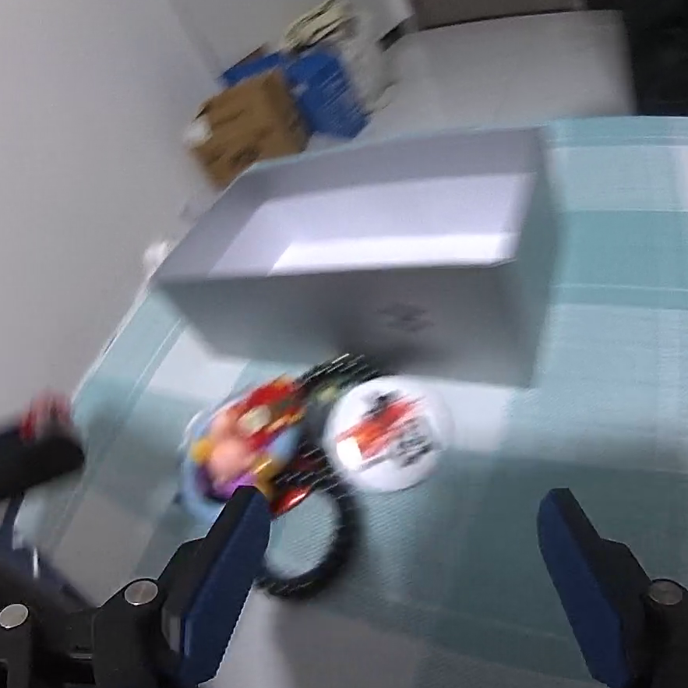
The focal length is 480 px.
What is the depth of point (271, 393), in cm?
17.4
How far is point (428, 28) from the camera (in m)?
2.093
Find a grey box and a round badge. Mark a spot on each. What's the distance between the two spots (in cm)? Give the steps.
Grey box: pixel (465, 215), depth ≈ 24.1 cm
Round badge: pixel (387, 430), depth ≈ 17.5 cm
Gap across the image ≈ 10.9 cm
Depth gap = 24.1 - 17.5 = 6.6 cm
Total distance = √(gap across the image² + depth gap²) = √(10.9² + 6.6²) = 12.7 cm
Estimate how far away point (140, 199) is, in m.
1.026
